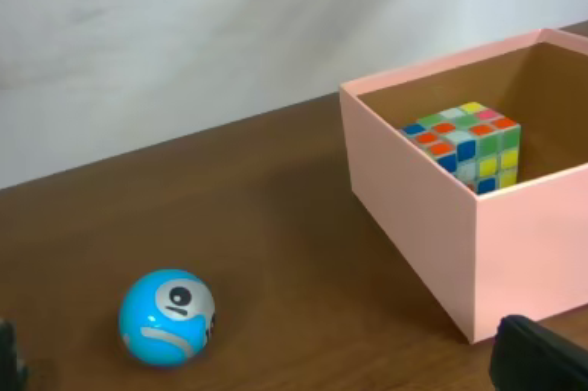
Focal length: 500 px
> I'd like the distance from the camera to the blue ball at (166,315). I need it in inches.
Roughly 11.2in
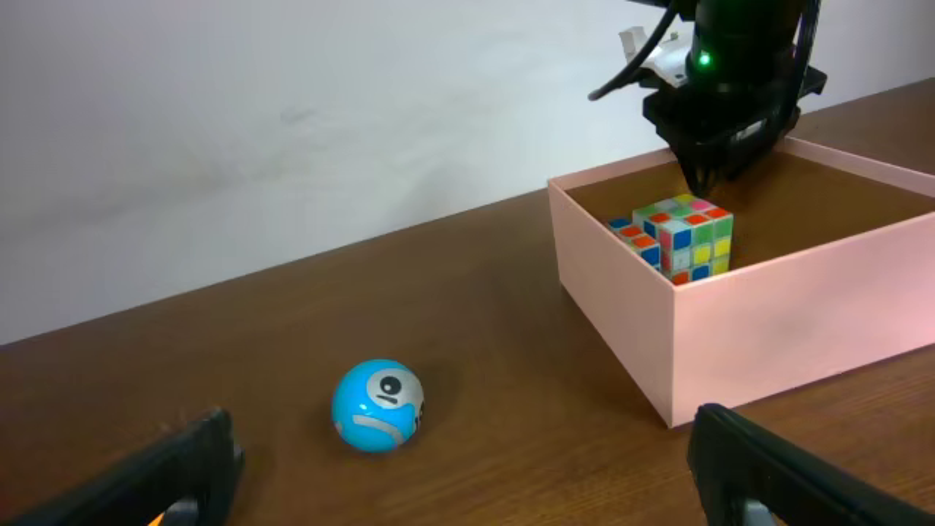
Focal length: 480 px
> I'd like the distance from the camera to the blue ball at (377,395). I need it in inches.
Roughly 11.2in
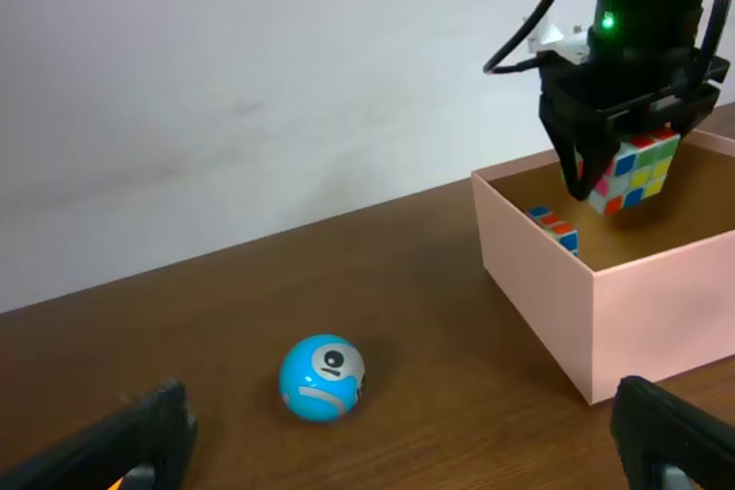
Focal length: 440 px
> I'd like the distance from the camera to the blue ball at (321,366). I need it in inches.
Roughly 11.3in
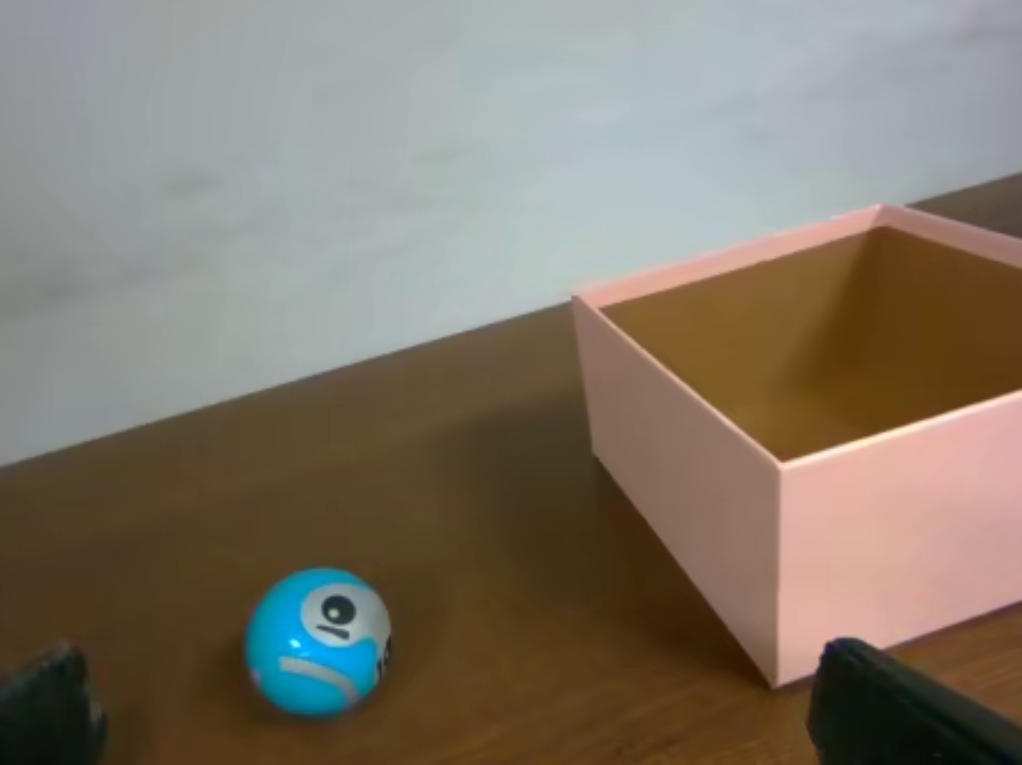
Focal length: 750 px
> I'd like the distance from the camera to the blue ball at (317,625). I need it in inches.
Roughly 11.3in
